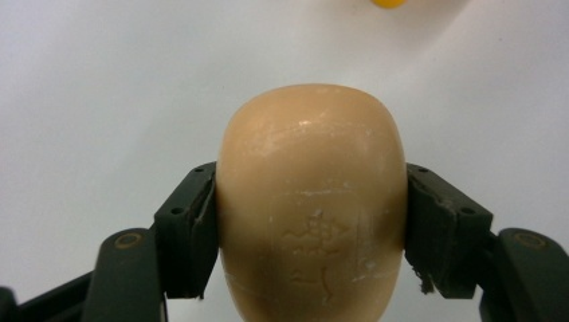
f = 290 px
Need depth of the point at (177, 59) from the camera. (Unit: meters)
The depth is 0.180 m.
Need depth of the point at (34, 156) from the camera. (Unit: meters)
The depth is 0.186 m.
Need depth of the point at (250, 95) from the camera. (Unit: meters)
The depth is 0.181 m.
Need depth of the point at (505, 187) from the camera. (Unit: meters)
The depth is 0.180 m.
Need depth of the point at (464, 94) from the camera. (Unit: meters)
The depth is 0.177 m.
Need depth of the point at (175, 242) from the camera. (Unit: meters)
The depth is 0.069 m.
